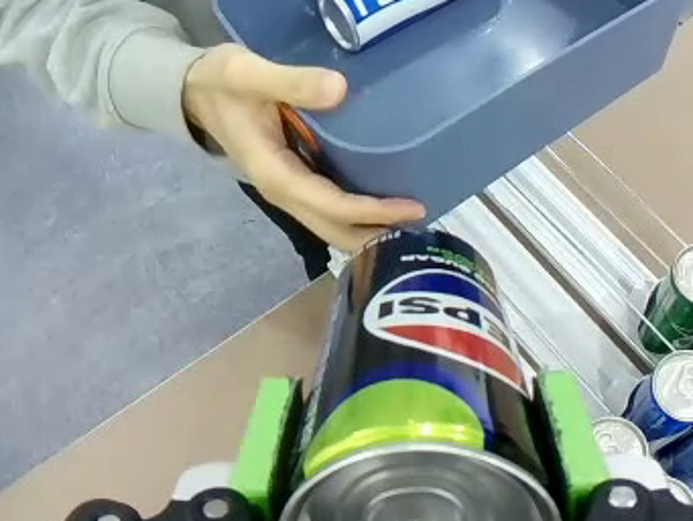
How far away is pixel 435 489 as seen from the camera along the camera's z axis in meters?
0.106

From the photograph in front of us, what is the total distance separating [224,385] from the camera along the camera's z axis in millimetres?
655

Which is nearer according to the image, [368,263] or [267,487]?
[267,487]

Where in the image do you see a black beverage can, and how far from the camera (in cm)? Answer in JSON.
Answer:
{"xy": [417, 373], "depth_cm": 12.3}

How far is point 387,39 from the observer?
0.515m

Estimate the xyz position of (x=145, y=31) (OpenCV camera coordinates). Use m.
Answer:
(-0.130, -0.142, 0.438)

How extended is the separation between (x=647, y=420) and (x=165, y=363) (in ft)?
4.263

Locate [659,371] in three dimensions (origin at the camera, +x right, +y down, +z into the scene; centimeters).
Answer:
(21.3, 8.0, 46.8)

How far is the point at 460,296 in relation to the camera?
15.4cm

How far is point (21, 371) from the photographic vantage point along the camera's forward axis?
1.642 metres

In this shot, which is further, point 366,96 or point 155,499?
point 155,499

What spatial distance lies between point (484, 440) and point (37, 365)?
68.22 inches

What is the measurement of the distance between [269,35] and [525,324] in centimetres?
33.3

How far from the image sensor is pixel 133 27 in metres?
0.441

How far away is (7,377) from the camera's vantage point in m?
1.638

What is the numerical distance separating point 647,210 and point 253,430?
24.75 inches

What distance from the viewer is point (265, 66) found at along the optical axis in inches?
14.72
